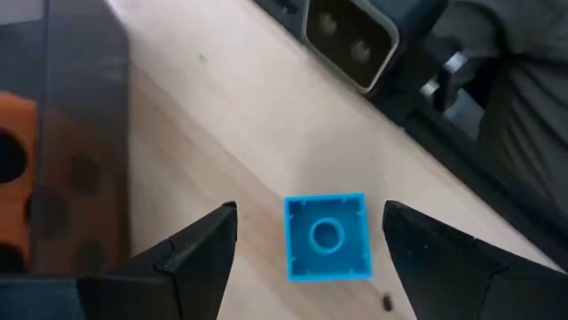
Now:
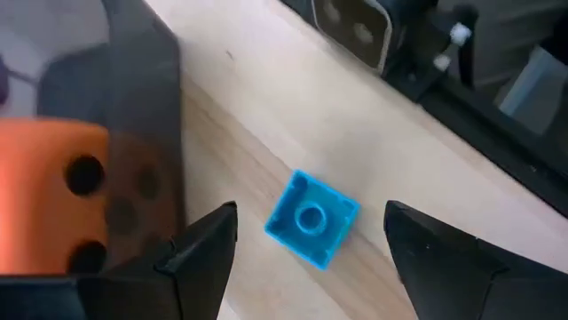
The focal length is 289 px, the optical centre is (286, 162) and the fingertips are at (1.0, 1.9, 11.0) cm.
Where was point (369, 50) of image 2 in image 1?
[362, 68]
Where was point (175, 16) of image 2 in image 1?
[138, 7]
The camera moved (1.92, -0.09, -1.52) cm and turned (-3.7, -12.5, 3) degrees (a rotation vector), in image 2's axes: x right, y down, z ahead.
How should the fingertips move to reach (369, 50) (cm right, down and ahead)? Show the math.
Match in image 1: (362, 68)
Lens distortion: small
Corrected for the turn = (362, 68) rotated by (3.7, 12.5, -3) degrees = (431, 31)
Parallax in x = 431 − 369 = 62 px
Pixels from centre = 431 − 286 = 145 px
Depth = (focal length × move right − pixels from centre × move ahead) / parallax = (289 × 1.92 − 145 × (-1.52)) / 62 = (554.88 − (-220.4)) / 62 = 775.28 / 62 = 12.5 cm
Right of the camera = (x − centre x) × depth / focal length = (369 − 286) × 12.5 / 289 = 3.6 cm
Down from the camera = (y − centre y) × depth / focal length = (50 − 162) × 12.5 / 289 = -4.8 cm
Offset = (right, down, depth) − fingertips = (3.6, -4.8, 12.5) − (1.0, 1.9, 11.0) = (2.6, -6.7, 1.5) cm
Would closing now pinch that exact spot? no
